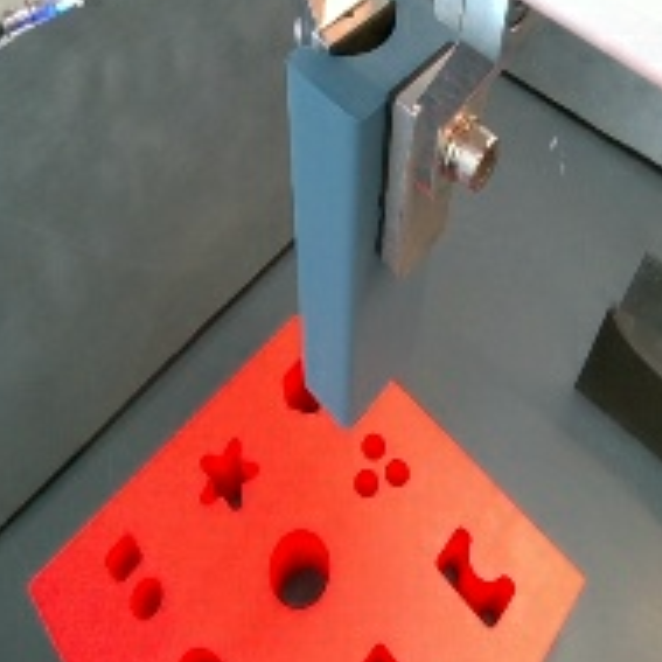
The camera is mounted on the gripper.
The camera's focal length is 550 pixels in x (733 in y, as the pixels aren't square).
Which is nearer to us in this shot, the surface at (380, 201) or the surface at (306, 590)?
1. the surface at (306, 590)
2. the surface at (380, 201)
2.

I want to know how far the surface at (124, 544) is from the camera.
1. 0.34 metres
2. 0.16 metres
1.

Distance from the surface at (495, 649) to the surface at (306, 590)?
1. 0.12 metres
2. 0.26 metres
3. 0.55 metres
1.

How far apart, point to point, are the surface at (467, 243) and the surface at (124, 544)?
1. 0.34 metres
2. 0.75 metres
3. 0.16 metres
1.

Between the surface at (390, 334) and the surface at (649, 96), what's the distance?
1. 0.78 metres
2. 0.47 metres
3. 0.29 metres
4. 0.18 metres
2.

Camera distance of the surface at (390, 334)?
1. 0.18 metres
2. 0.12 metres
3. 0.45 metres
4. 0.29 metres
1.

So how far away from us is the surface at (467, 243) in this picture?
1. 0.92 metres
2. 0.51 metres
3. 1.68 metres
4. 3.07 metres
2.

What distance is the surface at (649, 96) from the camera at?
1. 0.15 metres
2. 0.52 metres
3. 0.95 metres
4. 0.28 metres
2.

